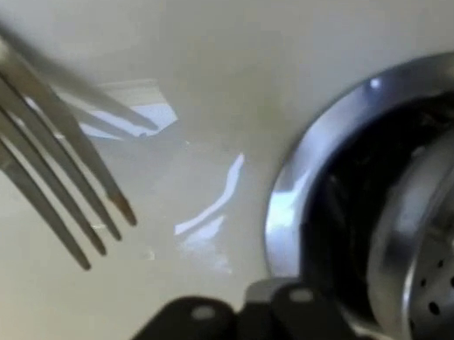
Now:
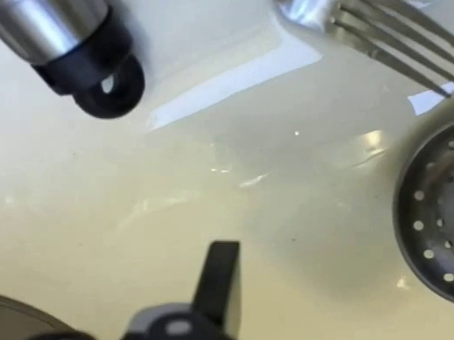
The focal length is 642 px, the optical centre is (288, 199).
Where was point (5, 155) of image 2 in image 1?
out of view
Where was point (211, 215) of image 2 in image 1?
out of view
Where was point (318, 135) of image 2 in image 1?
out of view
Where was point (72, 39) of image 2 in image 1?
out of view
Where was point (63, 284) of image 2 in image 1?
out of view
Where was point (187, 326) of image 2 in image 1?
on the gripper
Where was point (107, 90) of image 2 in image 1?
out of view
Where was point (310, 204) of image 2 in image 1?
out of view
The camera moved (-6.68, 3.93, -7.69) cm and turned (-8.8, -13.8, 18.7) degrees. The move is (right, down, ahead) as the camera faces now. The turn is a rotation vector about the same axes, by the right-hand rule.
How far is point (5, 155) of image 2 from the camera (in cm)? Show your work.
Match in image 1: out of view, so can't triangulate
Depth by eye ≈ 27.5 cm
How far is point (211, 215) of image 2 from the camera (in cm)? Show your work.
Match in image 1: out of view, so can't triangulate
Depth by eye ≈ 30.1 cm
